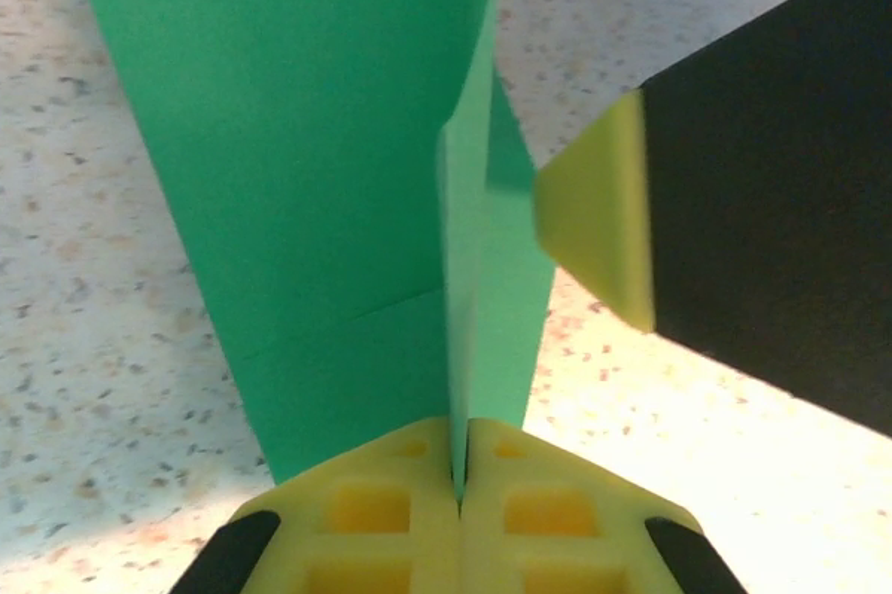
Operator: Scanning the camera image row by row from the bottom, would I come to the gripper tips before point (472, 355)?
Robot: yes
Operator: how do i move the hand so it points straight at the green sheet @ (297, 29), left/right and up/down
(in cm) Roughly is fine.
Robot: 4 cm to the left, 5 cm up
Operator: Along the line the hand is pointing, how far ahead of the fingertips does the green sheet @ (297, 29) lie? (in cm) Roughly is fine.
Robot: 7 cm
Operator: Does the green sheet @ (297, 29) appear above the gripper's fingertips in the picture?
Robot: yes
